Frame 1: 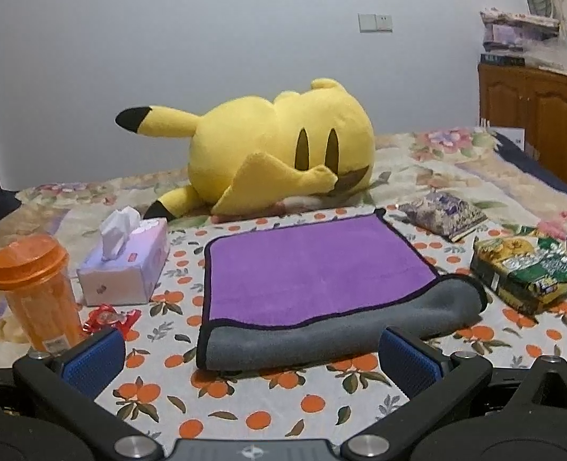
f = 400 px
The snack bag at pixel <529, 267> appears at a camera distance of 40.7 centimetres.
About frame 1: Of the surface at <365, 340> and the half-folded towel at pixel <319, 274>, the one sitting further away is the half-folded towel at pixel <319, 274>.
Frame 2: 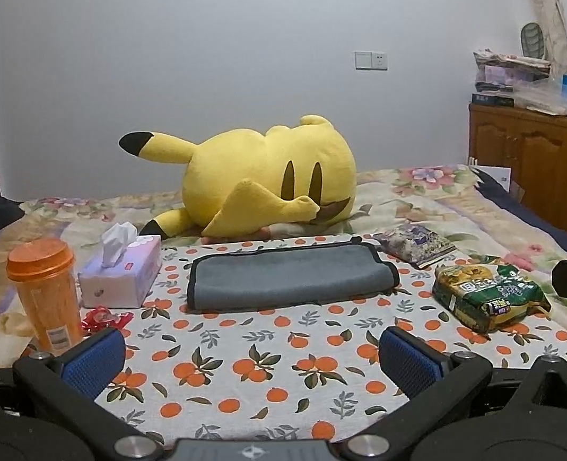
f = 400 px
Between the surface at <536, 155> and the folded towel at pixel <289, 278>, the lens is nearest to the folded towel at pixel <289, 278>.
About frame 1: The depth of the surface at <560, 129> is 132.5 centimetres.
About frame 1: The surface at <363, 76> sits 179.0 centimetres from the camera.
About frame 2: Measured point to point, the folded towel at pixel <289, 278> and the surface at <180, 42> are 153.9 centimetres apart.
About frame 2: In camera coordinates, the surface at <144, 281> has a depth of 55.4 centimetres.
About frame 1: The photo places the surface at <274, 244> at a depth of 59.7 centimetres.
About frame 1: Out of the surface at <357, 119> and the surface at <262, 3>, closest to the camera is the surface at <357, 119>.
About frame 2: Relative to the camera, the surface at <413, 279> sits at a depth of 59.9 centimetres.
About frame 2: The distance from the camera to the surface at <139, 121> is 176.9 centimetres.
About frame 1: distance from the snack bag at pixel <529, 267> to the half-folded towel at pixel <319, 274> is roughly 27.1 centimetres
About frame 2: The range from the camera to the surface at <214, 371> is 40.5 centimetres.
